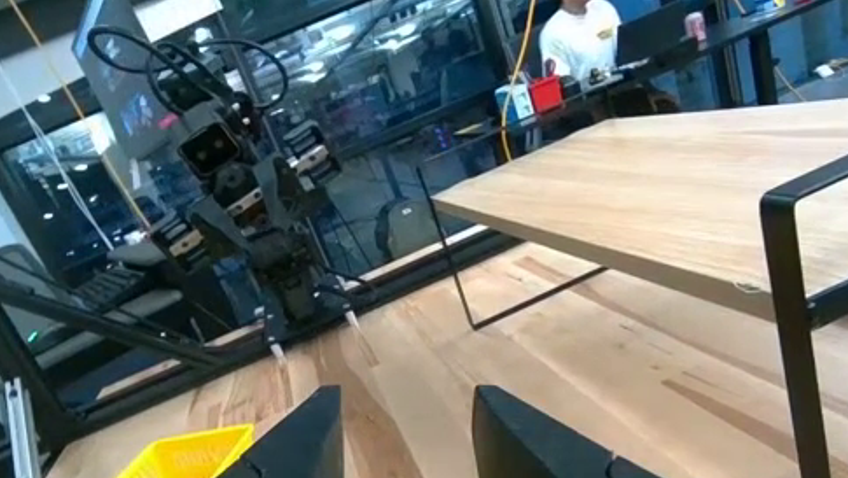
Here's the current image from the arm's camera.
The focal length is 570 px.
measured fingertip distance to the yellow basket at pixel x=180, y=463: 42.4 cm.
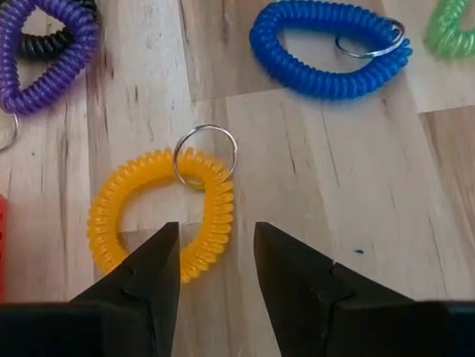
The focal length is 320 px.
measured fingertip distance to the yellow coil at pixel x=144, y=170: 3.9 cm.
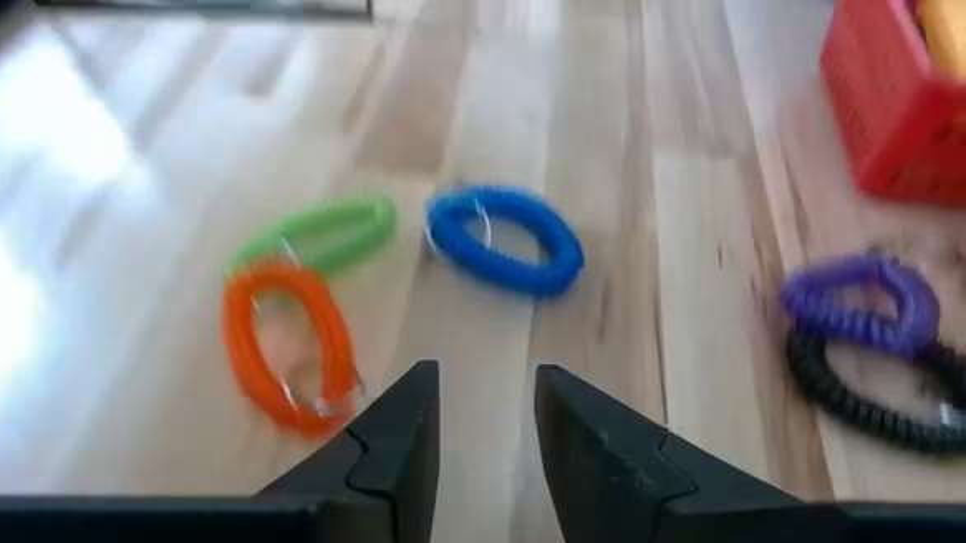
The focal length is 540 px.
measured fingertip distance to the orange coil at pixel x=275, y=273: 10.1 cm.
